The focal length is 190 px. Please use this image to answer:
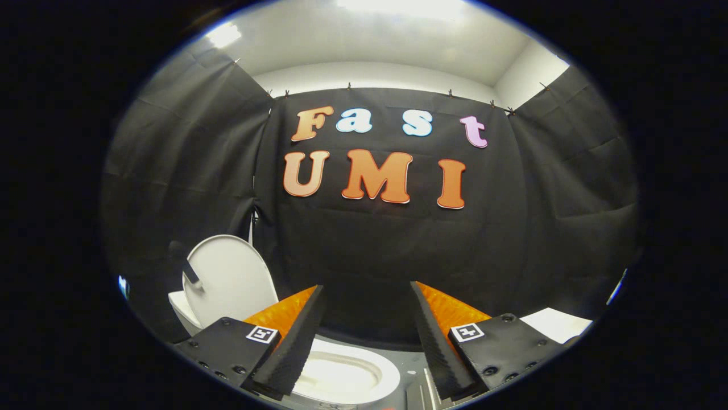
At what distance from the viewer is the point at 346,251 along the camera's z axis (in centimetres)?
109.8

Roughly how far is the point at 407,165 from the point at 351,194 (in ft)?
1.252

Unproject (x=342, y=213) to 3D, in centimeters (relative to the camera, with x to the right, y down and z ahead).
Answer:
(-16.5, 0.5, 110.0)

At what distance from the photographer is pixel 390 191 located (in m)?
1.057

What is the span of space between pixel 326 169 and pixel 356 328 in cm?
128.7

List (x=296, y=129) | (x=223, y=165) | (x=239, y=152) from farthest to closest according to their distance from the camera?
(x=296, y=129), (x=239, y=152), (x=223, y=165)

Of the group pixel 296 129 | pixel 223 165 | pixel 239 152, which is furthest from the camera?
pixel 296 129

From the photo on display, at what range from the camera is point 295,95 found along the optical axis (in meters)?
1.251

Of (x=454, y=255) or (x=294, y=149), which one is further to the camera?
(x=294, y=149)

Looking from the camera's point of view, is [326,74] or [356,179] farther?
[326,74]

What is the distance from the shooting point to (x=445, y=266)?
3.288 ft

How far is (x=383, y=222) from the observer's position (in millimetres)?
1062

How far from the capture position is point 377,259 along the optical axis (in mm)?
1068

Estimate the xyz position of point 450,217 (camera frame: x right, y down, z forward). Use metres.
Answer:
(0.463, 0.035, 1.007)

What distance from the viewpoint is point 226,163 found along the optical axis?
90.1 centimetres

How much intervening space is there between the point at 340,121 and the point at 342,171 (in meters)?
0.456

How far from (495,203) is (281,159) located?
1486mm

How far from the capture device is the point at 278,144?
1222 mm

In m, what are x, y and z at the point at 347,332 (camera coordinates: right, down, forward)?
(-0.171, 1.032, 1.122)

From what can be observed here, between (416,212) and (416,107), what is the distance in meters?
0.861

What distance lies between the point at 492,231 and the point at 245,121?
1904mm

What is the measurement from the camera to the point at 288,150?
3.925 ft
